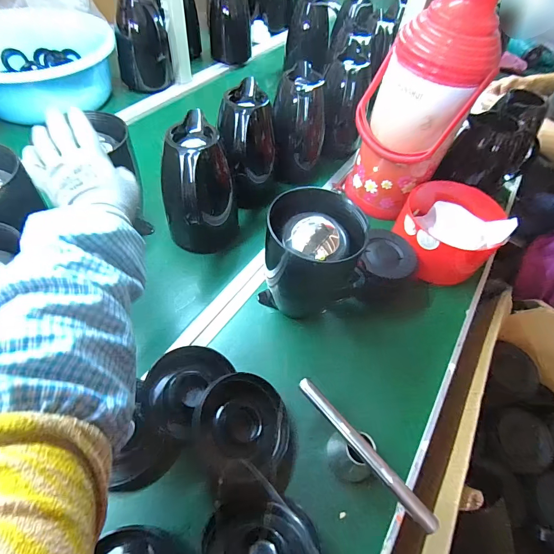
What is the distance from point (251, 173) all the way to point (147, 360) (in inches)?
15.24

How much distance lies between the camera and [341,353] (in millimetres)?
538

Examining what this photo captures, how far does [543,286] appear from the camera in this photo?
100.5 centimetres

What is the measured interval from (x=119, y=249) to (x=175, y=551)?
0.332 metres

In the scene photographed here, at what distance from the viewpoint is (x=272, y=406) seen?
1.468 ft

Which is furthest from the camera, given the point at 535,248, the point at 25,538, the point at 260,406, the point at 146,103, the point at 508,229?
the point at 535,248

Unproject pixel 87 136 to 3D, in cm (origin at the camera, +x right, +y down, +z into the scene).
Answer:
(-22.3, -16.5, 39.5)

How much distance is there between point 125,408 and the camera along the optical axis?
0.799ft

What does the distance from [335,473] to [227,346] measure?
225 mm

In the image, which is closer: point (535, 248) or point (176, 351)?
point (176, 351)

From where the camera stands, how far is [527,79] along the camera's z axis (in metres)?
1.024

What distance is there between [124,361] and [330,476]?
30.1 centimetres

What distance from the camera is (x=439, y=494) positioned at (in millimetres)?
464

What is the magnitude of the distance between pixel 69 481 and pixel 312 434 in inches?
12.63

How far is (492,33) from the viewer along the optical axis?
18.83 inches

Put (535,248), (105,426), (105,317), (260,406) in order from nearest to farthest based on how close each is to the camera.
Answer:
(105,426), (105,317), (260,406), (535,248)

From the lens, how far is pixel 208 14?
102.2cm

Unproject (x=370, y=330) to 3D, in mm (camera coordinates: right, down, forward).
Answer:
(158, 90, 566)

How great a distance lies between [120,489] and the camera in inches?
15.44

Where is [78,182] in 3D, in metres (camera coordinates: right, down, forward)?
(-0.223, -0.107, 0.377)

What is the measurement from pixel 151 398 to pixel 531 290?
1133mm

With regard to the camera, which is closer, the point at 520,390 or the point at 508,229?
the point at 508,229

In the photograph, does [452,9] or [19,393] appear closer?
[19,393]
